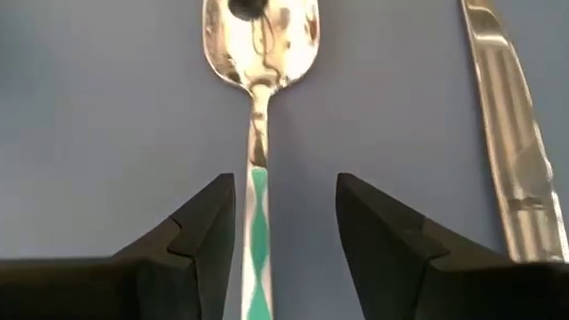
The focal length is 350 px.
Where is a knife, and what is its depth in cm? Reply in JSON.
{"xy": [512, 122], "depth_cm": 10.8}
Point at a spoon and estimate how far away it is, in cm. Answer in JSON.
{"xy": [260, 5], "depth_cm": 11.9}
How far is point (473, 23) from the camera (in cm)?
11.5
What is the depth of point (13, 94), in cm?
14.3
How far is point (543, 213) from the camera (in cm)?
10.4
